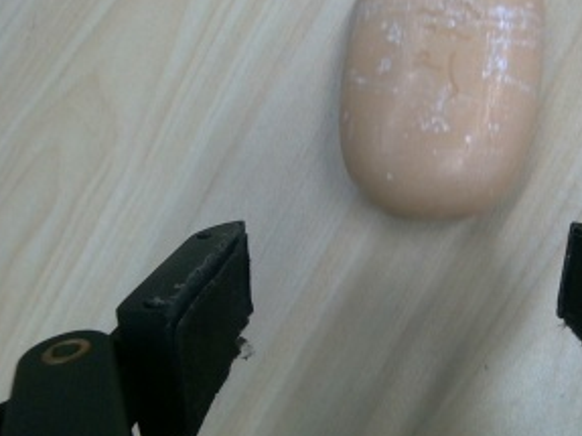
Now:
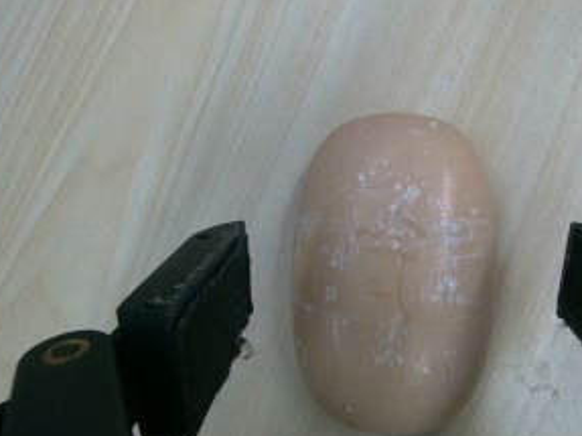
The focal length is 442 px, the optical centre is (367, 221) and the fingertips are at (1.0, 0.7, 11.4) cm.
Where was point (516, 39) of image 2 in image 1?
out of view
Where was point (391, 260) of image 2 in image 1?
[446, 36]
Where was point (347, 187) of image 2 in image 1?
out of view
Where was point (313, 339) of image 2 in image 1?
[362, 109]
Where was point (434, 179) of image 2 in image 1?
out of view
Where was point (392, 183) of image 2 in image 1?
out of view
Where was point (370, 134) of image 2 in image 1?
out of view
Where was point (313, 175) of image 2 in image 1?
out of view
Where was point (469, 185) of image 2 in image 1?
out of view
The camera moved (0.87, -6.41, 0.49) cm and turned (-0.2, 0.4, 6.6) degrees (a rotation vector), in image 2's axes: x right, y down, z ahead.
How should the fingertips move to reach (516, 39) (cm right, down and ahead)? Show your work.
Same point in image 1: out of view, so can't triangulate
Depth by eye ≈ 14.6 cm
Right of the camera = (x - centre x) · depth / focal length = (516 - 367) · 14.6 / 442 = 4.9 cm
Down from the camera = (y - centre y) · depth / focal length = (39 - 221) · 14.6 / 442 = -6.0 cm
Offset = (right, down, depth) - fingertips = (4.9, -6.0, 14.6) - (1.0, 0.7, 11.4) = (3.9, -6.7, 3.2) cm
Would closing now pinch that exact spot? no
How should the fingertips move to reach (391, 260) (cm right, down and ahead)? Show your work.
Same point in image 1: (446, 36)
Lens distortion: small
Without the rotation = (446, 36) rotated by (0.2, -0.4, -6.6) degrees = (421, 27)
Parallax in y = 27 - 260 = -233 px
Pixels from centre = 27 - 221 = -194 px
Depth = (focal length · move down - pixels from centre · move ahead) / parallax = (442 · (-6.41) - (-194) · 0.49) / (-233) = (-2833.22 - (-95.06)) / (-233) = -2738.16 / (-233) = 11.8 cm
Right of the camera = (x - centre x) · depth / focal length = (391 - 367) · 11.8 / 442 = 0.6 cm
Down from the camera = (y - centre y) · depth / focal length = (260 - 221) · 11.8 / 442 = 1.0 cm
Offset = (right, down, depth) - fingertips = (0.6, 1.0, 11.8) - (1.0, 0.7, 11.4) = (-0.4, 0.3, 0.4) cm
Would closing now pinch that exact spot? yes
